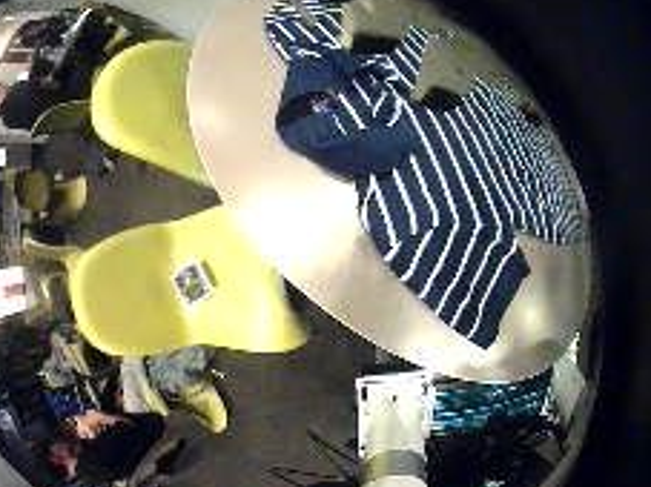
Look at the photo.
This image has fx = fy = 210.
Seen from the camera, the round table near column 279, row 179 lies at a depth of 30.2 centimeters.
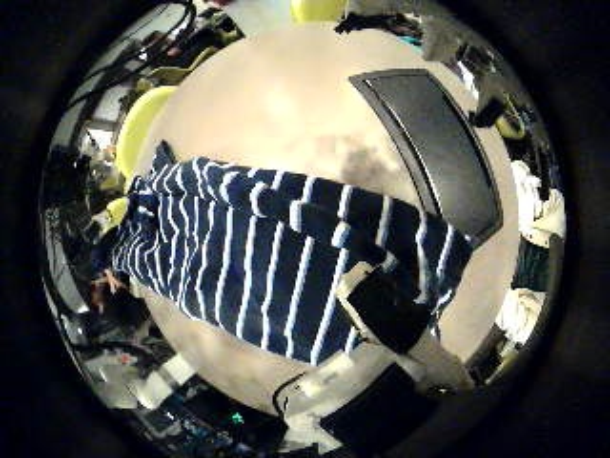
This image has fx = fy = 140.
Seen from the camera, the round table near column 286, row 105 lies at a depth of 13.0 centimeters.
